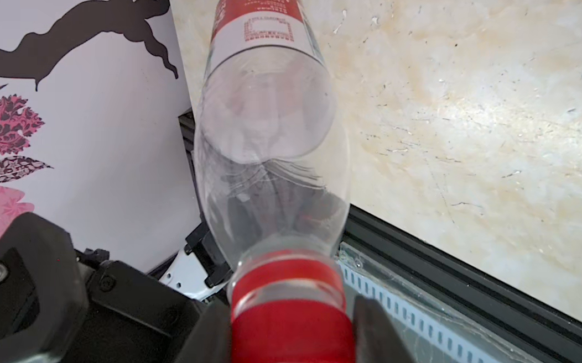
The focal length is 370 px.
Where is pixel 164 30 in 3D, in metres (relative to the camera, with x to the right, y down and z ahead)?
(-0.240, -0.267, 0.665)

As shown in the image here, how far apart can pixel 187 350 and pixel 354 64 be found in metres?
0.332

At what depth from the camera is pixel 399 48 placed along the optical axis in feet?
1.066

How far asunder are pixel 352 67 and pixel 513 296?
0.816 feet

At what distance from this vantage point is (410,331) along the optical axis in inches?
19.45

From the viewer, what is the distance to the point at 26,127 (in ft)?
1.877

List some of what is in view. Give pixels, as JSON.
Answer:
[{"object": "red-labelled bottle", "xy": [265, 113]}]

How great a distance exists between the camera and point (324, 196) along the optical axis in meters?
0.114

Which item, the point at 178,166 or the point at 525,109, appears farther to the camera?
the point at 178,166

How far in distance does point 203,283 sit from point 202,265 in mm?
19

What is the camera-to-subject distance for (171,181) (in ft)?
2.614

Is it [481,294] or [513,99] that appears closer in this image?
[513,99]

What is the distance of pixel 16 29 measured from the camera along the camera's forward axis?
0.514 m

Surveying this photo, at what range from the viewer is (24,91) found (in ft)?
1.806

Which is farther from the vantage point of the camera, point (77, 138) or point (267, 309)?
point (77, 138)

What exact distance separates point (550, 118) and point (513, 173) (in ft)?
0.175

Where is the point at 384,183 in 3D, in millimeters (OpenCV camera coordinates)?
(103, -1, 416)

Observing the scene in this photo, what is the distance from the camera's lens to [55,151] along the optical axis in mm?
614
